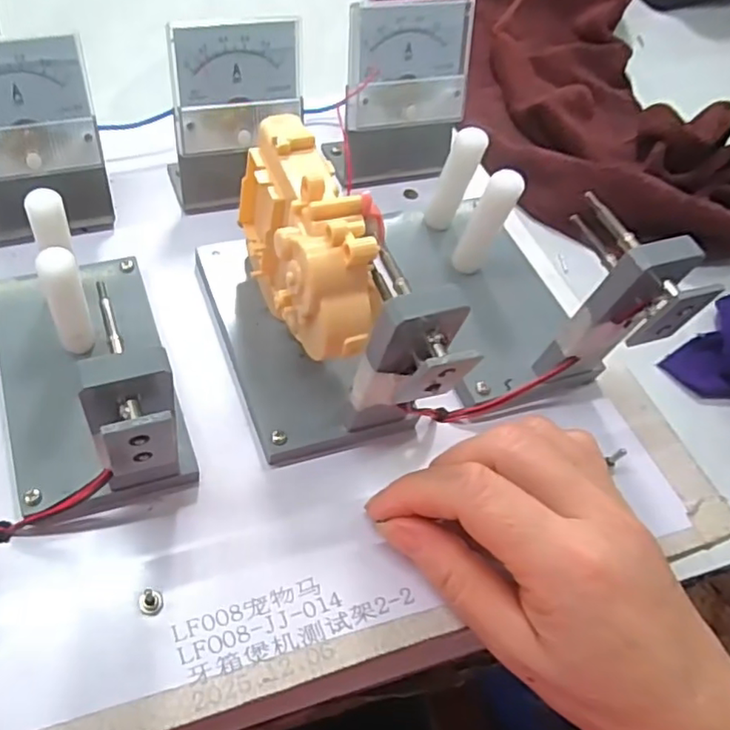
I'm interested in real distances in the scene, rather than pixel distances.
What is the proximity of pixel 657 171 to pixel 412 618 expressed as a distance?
1.254 ft

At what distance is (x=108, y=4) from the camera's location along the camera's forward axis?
1.800 feet

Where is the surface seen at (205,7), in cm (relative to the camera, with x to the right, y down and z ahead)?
(-16.1, -33.5, 58.2)

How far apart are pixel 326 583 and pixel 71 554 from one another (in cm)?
9.9

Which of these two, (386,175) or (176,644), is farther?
(386,175)

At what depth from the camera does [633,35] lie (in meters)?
0.682

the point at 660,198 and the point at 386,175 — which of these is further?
the point at 660,198

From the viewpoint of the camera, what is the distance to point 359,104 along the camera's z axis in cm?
32.6

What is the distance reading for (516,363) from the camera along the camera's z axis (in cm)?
29.5

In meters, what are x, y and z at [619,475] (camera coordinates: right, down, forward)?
(0.105, 0.051, 0.283)

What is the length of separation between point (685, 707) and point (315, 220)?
0.197m

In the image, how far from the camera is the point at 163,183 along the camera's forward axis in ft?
1.062

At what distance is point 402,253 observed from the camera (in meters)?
0.328

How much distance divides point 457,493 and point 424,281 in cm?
13.5

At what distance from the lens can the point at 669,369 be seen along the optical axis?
42.7cm

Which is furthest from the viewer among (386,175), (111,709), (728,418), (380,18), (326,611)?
(728,418)

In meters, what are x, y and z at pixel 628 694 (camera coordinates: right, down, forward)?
(0.079, 0.105, 0.197)

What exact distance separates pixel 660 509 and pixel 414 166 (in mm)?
214

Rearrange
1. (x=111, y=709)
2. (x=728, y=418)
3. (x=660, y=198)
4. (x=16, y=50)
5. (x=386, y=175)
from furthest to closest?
(x=660, y=198), (x=728, y=418), (x=386, y=175), (x=16, y=50), (x=111, y=709)

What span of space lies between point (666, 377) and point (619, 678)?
266mm

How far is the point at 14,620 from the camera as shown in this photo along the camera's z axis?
0.604ft

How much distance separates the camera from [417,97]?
34.5 cm

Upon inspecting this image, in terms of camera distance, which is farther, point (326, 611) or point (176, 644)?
point (326, 611)
